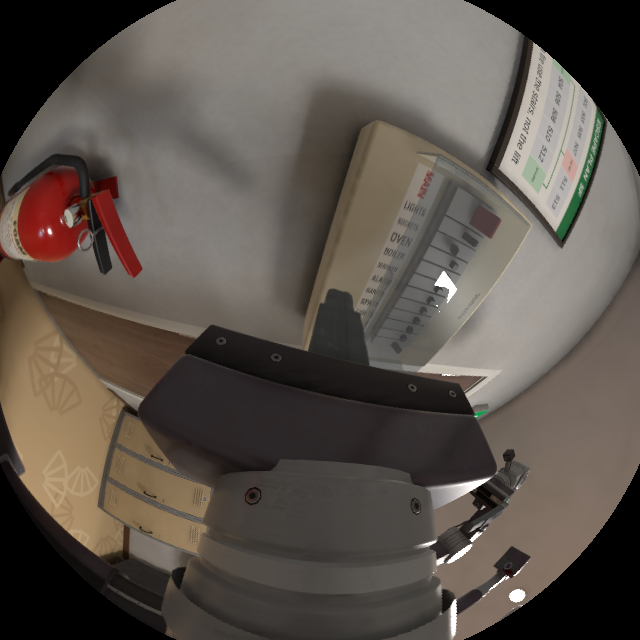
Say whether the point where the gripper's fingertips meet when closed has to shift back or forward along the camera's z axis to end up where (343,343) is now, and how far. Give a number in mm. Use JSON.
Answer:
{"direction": "back", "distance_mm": 77}

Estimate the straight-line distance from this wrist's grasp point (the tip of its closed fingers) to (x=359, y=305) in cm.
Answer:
8.5

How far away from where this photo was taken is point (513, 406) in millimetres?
815

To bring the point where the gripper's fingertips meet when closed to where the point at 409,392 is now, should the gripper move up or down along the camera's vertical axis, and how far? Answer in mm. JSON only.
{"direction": "down", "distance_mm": 41}

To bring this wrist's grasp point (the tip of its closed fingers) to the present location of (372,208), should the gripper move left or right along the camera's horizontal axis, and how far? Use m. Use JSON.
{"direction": "right", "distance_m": 0.034}

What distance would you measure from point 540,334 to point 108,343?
1540 millimetres

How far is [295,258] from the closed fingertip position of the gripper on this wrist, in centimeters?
14.5

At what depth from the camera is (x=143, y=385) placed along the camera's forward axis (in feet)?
2.496

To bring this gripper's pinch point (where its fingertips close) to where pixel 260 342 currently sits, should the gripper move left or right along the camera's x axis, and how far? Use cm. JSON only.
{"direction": "left", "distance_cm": 3.6}

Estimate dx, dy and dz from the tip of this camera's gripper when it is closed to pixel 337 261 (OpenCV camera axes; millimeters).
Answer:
(4, -47, 34)

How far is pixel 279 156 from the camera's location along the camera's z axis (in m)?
0.194

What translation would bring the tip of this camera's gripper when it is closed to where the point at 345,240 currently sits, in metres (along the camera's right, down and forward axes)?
(0.011, -0.065, 0.016)

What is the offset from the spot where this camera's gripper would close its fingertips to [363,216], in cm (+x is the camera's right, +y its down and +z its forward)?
(2.6, -8.3, -0.3)

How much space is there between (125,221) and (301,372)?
409 millimetres

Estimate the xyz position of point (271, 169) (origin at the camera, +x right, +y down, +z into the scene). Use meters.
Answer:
(-0.058, -0.181, 0.206)

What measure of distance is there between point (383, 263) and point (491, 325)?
0.390 metres

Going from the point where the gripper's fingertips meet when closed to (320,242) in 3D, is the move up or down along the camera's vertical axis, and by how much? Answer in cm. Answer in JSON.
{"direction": "up", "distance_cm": 9.2}

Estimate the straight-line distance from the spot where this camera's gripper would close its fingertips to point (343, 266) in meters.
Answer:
0.058

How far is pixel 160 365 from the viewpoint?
58.5 cm

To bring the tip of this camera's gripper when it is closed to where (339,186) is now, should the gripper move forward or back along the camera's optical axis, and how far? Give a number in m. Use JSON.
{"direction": "forward", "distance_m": 0.038}
